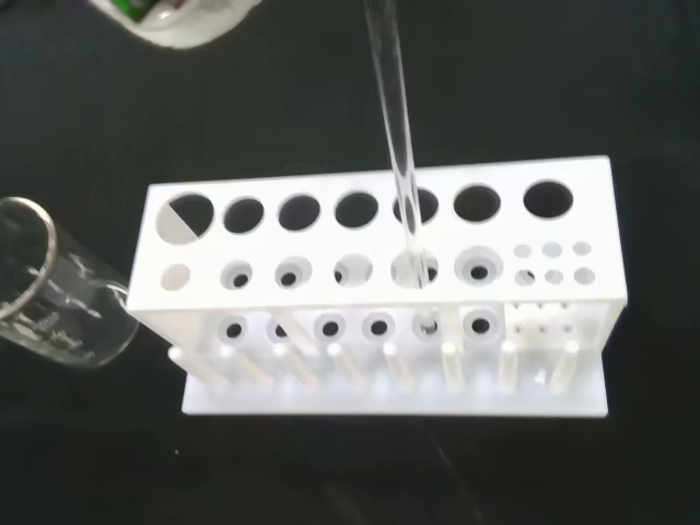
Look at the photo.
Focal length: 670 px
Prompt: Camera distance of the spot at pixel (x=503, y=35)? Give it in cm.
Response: 46.0cm

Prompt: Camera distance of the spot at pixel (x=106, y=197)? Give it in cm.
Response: 46.1cm

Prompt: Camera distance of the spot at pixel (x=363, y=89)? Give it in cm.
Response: 46.2cm

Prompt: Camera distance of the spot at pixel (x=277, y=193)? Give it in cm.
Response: 33.2cm

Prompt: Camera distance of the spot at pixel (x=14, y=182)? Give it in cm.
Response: 48.1cm

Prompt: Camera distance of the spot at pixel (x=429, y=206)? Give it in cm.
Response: 32.7cm

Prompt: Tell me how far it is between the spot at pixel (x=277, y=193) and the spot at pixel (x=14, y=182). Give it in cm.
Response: 25.3cm

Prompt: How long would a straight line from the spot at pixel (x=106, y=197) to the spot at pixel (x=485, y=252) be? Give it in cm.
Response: 28.0cm

